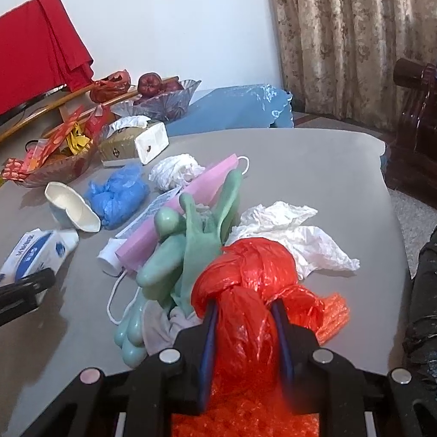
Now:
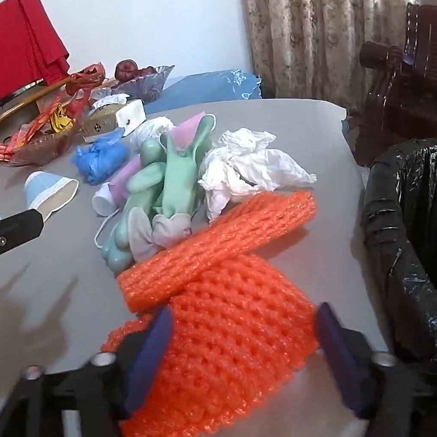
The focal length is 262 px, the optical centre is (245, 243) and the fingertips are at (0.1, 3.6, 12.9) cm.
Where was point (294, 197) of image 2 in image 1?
[329, 304]
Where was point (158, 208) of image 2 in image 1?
[176, 298]
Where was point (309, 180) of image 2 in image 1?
[351, 266]
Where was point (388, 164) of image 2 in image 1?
out of view
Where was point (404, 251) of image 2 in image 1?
out of view
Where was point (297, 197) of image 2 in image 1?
[332, 304]
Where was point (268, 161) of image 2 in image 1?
[305, 241]
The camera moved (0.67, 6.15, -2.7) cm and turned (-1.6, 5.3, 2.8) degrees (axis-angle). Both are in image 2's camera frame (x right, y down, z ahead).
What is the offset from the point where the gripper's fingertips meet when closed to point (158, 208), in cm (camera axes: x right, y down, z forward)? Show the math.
Same point in image 1: (176, 298)
Lens distortion: small
With the camera's turn undone = (176, 298) rotated by (1.6, -5.3, -2.8) degrees = (153, 296)
Disparity in y = 296 − 208 = 88 px
Pixels from centre = 296 − 243 = 53 px
Depth = (focal length × move down − pixels from centre × move ahead) / disparity = (262 × 6.15 − 53 × (-2.7)) / 88 = (1611.3 − (-143.1)) / 88 = 1754.4 / 88 = 19.9 cm
Right of the camera ≈ -6.9 cm
Down from the camera ≈ -2.7 cm
Offset = (right, down, depth) − fingertips = (-6.9, -2.7, 19.9) − (0.1, 3.6, 12.9) = (-7.0, -6.3, 7.0) cm
Would closing now pinch that exact spot? no
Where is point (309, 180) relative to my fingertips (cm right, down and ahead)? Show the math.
Same point in image 1: (351, 266)
Lens distortion: small
With the camera's turn undone = (351, 266) rotated by (1.6, -5.3, -2.8) degrees = (324, 254)
Disparity in y = 254 − 180 = 74 px
Pixels from centre = 254 − 243 = 11 px
Depth = (focal length × move down − pixels from centre × move ahead) / disparity = (262 × 6.15 − 11 × (-2.7)) / 74 = (1611.3 − (-29.7)) / 74 = 1641 / 74 = 22.2 cm
Right of the camera ≈ 5.7 cm
Down from the camera ≈ -5.6 cm
Offset = (right, down, depth) − fingertips = (5.7, -5.6, 22.2) − (0.1, 3.6, 12.9) = (5.6, -9.2, 9.3) cm
Would closing now pinch that exact spot? no
